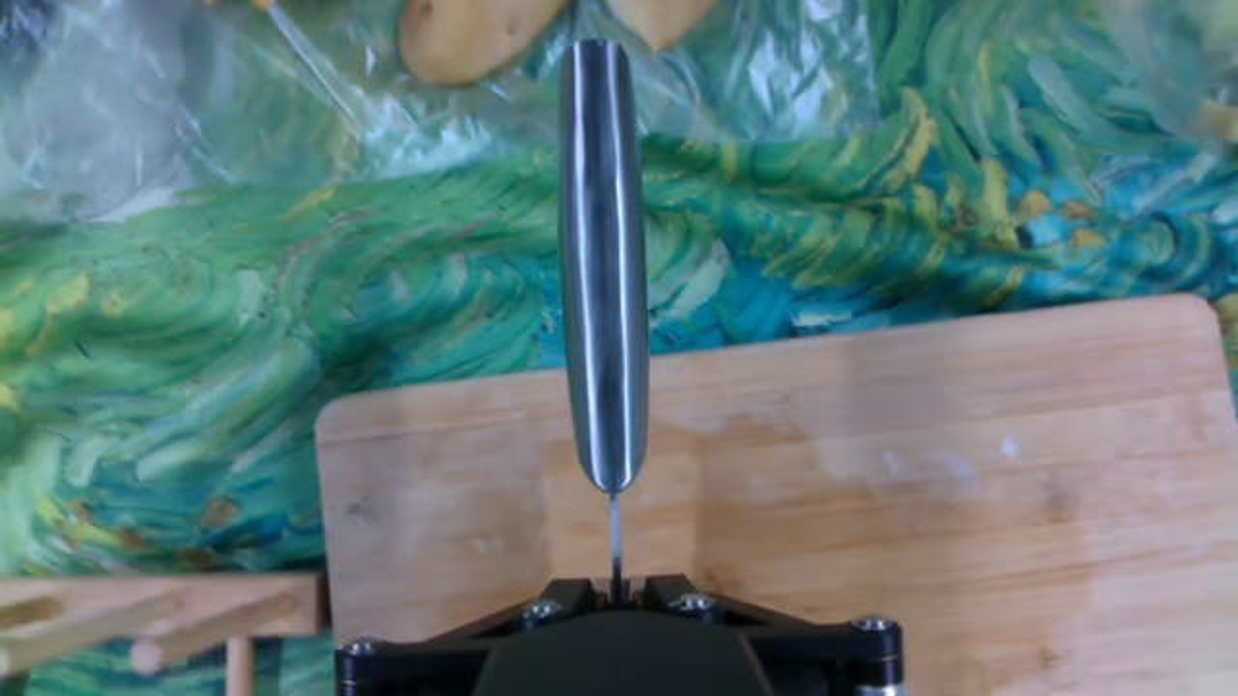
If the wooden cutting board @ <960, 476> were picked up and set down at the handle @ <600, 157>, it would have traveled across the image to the left.
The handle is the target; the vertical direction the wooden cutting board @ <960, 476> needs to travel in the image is up.
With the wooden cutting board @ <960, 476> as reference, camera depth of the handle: closer.
